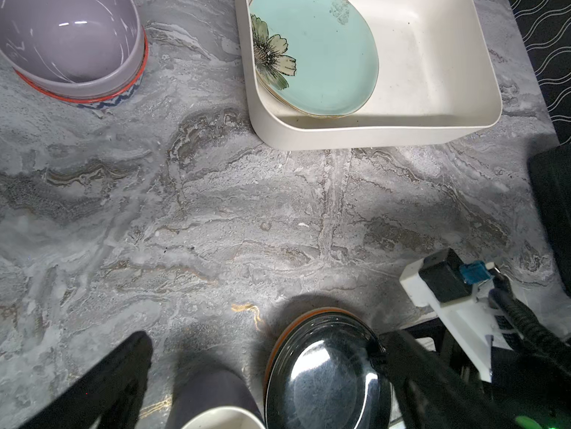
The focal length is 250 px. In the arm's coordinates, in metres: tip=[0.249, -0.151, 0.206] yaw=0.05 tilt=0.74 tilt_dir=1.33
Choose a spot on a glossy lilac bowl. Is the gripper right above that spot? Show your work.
Glossy lilac bowl: at (63, 39)
Spot straight below the gripper: (224, 297)
Offset right in the image: about -0.172 m
Offset up in the image: about 0.240 m
Image right, in the arm's axes = (cos(yaw), sin(yaw)) = (cos(0.05), sin(0.05)) = (0.999, 0.050)
Image up, in the arm's axes = (-sin(yaw), cos(yaw)) = (-0.050, 0.999)
Move = offset right * image right + offset up * image up = -0.172 * (0.999, 0.050) + 0.240 * (-0.050, 0.999) = (-0.184, 0.231) m
Goal = tip + move = (0.249, -0.151) + (-0.184, 0.231) = (0.065, 0.080) m
Length of the move = sqrt((-0.184)^2 + 0.231^2) = 0.295 m
Lined up (within 0.02 m)? 0.295 >= 0.02, so no
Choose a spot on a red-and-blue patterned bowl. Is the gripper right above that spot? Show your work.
Red-and-blue patterned bowl: at (102, 99)
Spot straight below the gripper: (224, 297)
Offset right in the image: about -0.123 m
Offset up in the image: about 0.174 m
Image right, in the arm's axes = (cos(yaw), sin(yaw)) = (cos(0.05), sin(0.05)) = (0.999, 0.050)
Image up, in the arm's axes = (-sin(yaw), cos(yaw)) = (-0.050, 0.999)
Move = offset right * image right + offset up * image up = -0.123 * (0.999, 0.050) + 0.174 * (-0.050, 0.999) = (-0.132, 0.168) m
Goal = tip + move = (0.249, -0.151) + (-0.132, 0.168) = (0.117, 0.017) m
Length of the move = sqrt((-0.132)^2 + 0.168^2) = 0.214 m
Lined up (within 0.02 m)? 0.214 >= 0.02, so no
